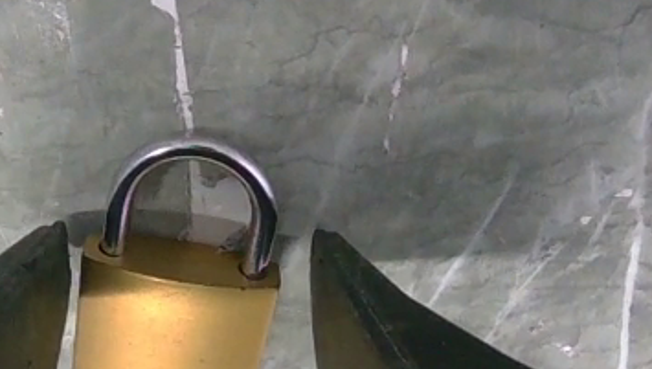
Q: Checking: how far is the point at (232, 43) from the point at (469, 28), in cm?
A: Around 3.8 centimeters.
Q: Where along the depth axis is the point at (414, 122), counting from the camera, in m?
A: 0.138 meters, roughly.
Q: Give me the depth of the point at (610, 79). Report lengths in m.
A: I'd estimate 0.135 meters.
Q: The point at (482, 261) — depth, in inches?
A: Roughly 6.2 inches from the viewpoint.
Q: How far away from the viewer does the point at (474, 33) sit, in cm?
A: It's about 13.0 centimeters away.
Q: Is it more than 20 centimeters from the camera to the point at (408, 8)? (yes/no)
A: no
